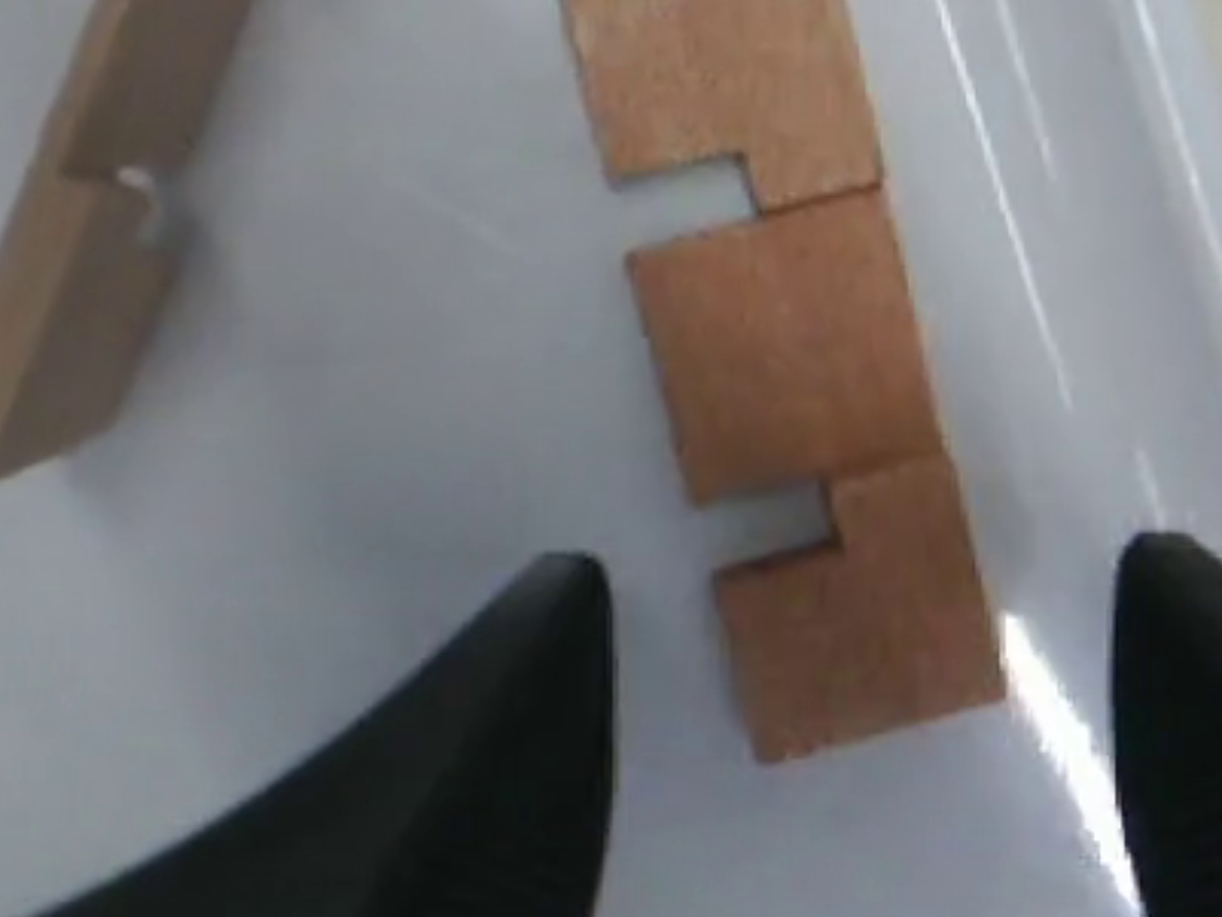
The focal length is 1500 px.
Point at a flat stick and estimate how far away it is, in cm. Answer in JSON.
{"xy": [784, 330], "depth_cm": 14.1}
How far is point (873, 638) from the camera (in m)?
0.143
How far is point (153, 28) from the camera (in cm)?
11.8
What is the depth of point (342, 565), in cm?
14.2
